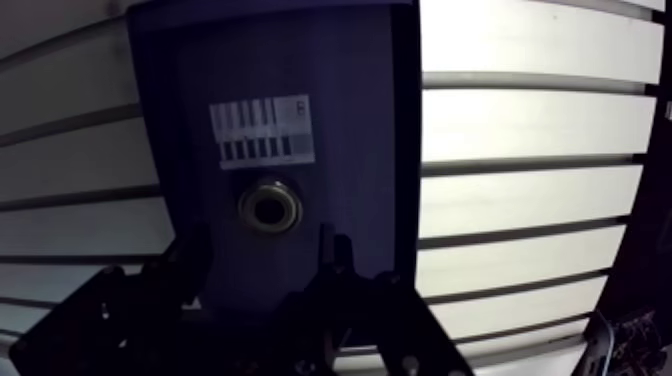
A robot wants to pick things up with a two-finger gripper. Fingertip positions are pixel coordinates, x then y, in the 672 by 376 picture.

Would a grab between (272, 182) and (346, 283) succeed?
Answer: No

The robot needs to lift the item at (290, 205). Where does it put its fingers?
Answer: [[219, 192], [320, 219]]

